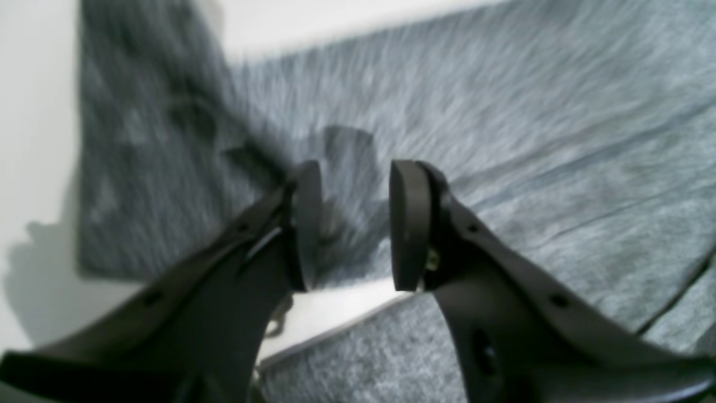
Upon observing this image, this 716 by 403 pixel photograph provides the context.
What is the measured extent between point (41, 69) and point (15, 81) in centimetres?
1.1

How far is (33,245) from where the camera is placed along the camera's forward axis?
12.7cm

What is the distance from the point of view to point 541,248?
162 mm

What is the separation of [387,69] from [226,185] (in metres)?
0.085

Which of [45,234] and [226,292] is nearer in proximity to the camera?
[226,292]

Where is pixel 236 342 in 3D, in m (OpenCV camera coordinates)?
(-0.032, 0.034, 0.076)

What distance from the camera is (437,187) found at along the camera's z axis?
3.58 inches

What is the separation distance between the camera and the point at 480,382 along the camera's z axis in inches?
3.01

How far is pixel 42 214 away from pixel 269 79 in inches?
4.35

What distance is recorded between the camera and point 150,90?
0.388ft

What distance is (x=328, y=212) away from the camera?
14.1 centimetres

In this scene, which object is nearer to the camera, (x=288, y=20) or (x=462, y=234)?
(x=462, y=234)

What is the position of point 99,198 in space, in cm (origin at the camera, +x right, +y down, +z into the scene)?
(-11.1, -0.3, 12.6)

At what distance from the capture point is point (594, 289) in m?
0.175

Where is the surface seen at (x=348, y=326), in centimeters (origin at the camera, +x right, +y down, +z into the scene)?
(-0.8, 6.3, 15.7)

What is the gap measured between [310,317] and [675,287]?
8.69 inches

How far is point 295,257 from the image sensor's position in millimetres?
94

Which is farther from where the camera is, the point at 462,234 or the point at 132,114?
the point at 132,114

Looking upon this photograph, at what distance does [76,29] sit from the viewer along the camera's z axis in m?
0.109

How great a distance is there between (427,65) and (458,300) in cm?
9.8

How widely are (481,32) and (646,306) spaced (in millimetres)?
191
